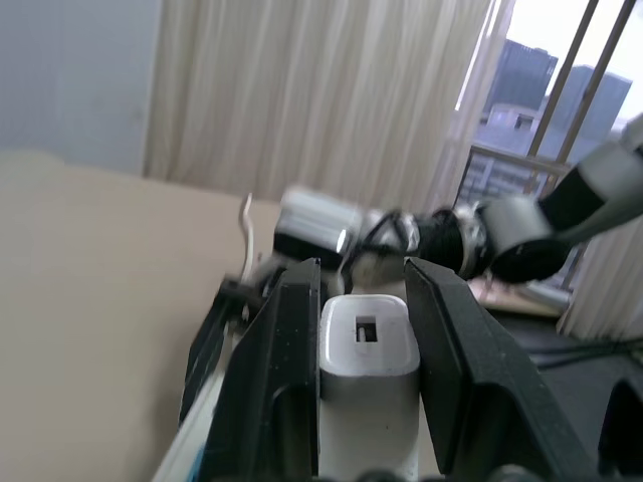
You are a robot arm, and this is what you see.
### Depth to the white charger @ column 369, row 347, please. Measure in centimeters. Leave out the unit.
8.4

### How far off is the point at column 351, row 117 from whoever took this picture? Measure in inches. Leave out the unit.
53.5

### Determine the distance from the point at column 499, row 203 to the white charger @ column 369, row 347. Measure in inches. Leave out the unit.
12.0

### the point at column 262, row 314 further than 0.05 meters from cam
Yes.

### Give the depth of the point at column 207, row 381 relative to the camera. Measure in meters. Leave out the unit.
0.207

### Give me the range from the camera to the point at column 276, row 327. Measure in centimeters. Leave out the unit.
6.9

